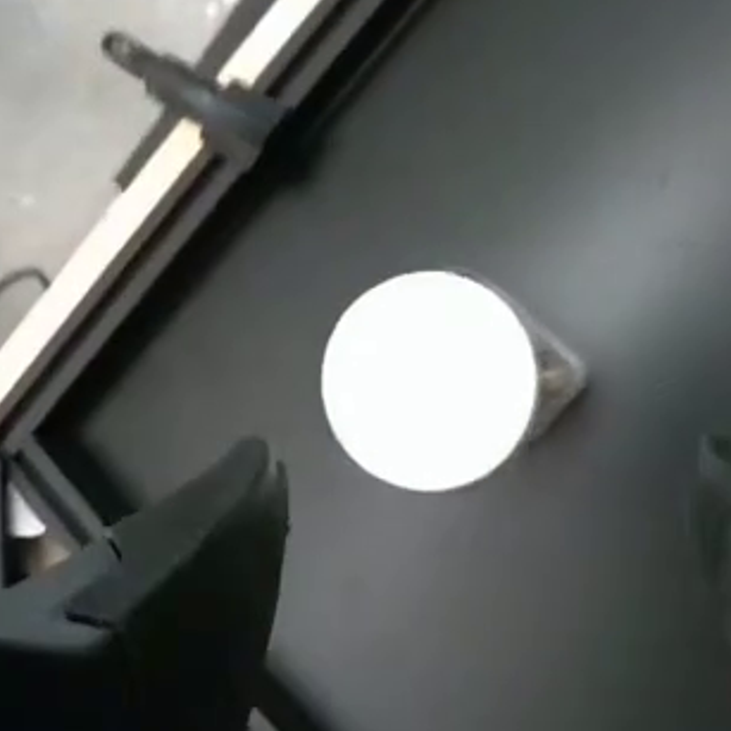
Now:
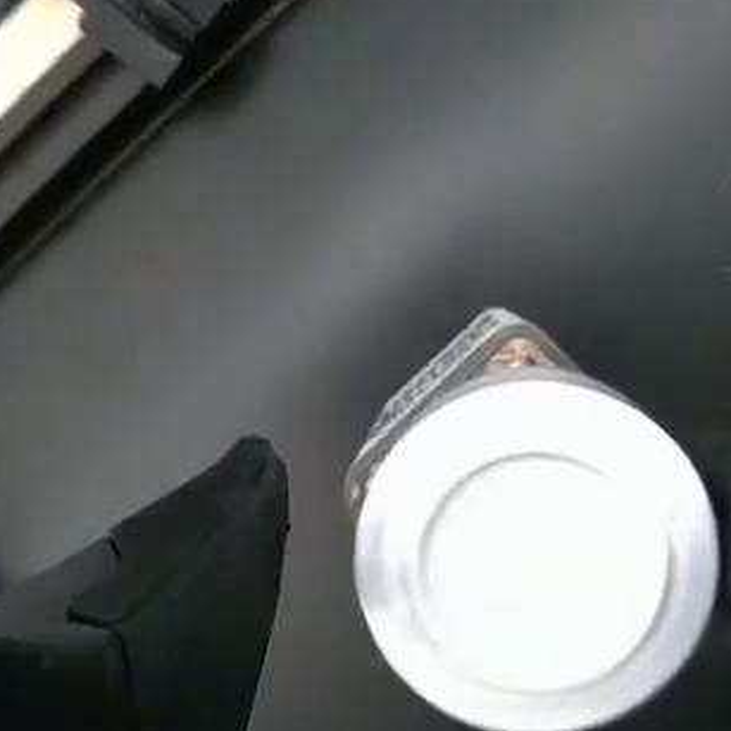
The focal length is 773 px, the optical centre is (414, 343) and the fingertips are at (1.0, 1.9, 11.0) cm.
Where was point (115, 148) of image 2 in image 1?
[229, 218]
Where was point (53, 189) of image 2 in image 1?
[190, 249]
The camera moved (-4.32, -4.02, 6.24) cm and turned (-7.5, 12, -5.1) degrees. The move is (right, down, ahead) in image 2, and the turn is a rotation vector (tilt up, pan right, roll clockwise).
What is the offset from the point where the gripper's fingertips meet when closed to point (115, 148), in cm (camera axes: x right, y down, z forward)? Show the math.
Match in image 1: (229, 218)
Lens distortion: small
Without the rotation = (229, 218) rotated by (7.5, -12, 5.1) degrees = (55, 71)
Parallax in y = 71 - 148 = -77 px
Pixels from centre = 71 - 343 = -272 px
Depth = (focal length * move down - pixels from centre * move ahead) / parallax = (773 * (-4.02) - (-272) * 6.24) / (-77) = (-3107.46 - (-1697.28)) / (-77) = -1410.18 / (-77) = 18.3 cm
Right of the camera = (x - centre x) * depth / focal length = (115 - 414) * 18.3 / 773 = -7.1 cm
Down from the camera = (y - centre y) * depth / focal length = (148 - 343) * 18.3 / 773 = -4.6 cm
From the fingertips = (right, down, depth) - fingertips = (-7.1, -4.6, 18.3) - (1.0, 1.9, 11.0) = (-8.1, -6.5, 7.3) cm
Would closing now pinch that exact spot? no
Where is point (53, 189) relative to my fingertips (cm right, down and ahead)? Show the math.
Match in image 1: (190, 249)
Lens distortion: small
Without the rotation = (190, 249) rotated by (7.5, -12, 5.1) degrees = (6, 100)
Parallax in y = 100 - 189 = -89 px
Pixels from centre = 100 - 343 = -243 px
Depth = (focal length * move down - pixels from centre * move ahead) / parallax = (773 * (-4.02) - (-243) * 6.24) / (-89) = (-3107.46 - (-1516.32)) / (-89) = -1591.14 / (-89) = 17.9 cm
Right of the camera = (x - centre x) * depth / focal length = (53 - 414) * 17.9 / 773 = -8.4 cm
Down from the camera = (y - centre y) * depth / focal length = (189 - 343) * 17.9 / 773 = -3.6 cm
From the fingertips = (right, down, depth) - fingertips = (-8.4, -3.6, 17.9) - (1.0, 1.9, 11.0) = (-9.4, -5.5, 6.9) cm
Would closing now pinch that exact spot? no
